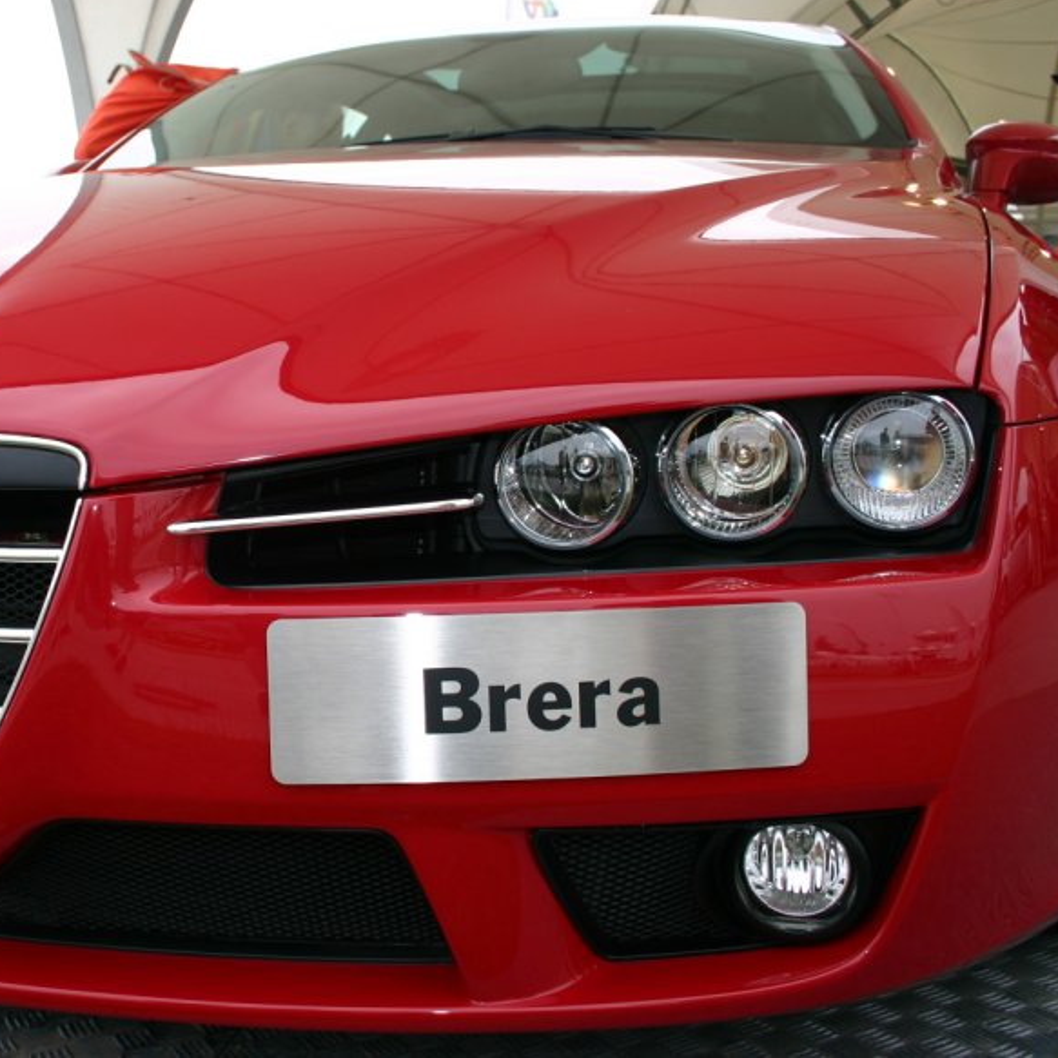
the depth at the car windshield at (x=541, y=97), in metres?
3.69
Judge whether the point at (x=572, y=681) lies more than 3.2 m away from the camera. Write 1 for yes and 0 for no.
0
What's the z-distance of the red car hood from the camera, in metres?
2.31
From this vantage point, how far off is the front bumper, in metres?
2.11
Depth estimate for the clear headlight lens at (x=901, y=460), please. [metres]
2.15
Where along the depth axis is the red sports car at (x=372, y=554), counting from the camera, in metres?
2.20
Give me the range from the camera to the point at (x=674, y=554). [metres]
2.15
